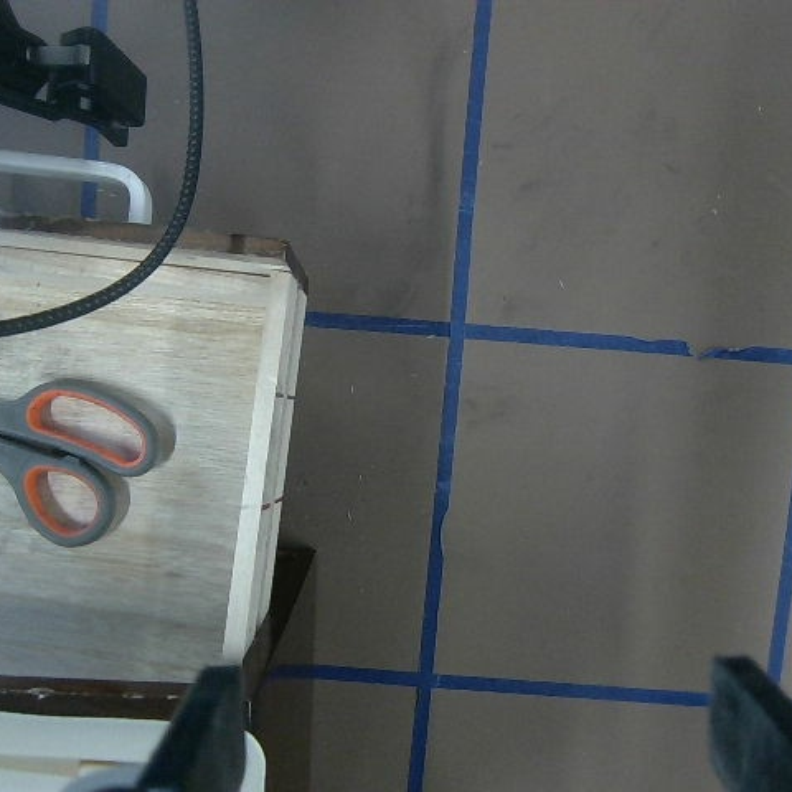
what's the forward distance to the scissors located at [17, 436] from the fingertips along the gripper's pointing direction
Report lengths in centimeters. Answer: The scissors located at [17, 436]: 22.5 cm.
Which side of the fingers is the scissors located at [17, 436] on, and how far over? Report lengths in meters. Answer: 0.214 m to the left, approximately.
